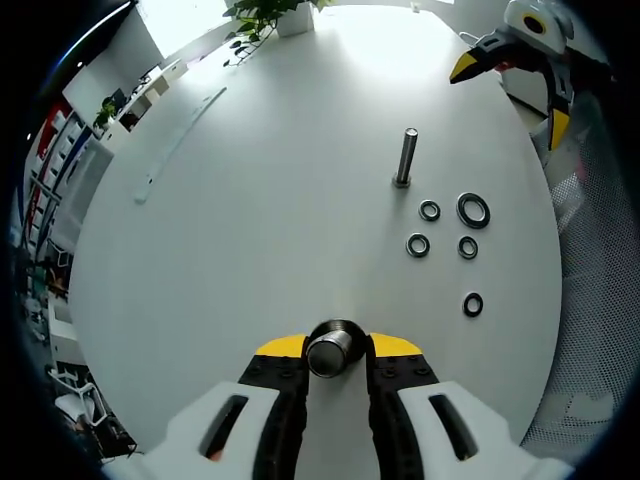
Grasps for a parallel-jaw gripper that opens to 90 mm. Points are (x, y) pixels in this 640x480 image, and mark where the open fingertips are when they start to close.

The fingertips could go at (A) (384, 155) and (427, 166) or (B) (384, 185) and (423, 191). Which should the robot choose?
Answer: A

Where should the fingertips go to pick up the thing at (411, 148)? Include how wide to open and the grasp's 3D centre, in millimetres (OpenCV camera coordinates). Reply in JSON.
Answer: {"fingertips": [[388, 161], [422, 159]], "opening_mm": 28, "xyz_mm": [55, -65, 148]}

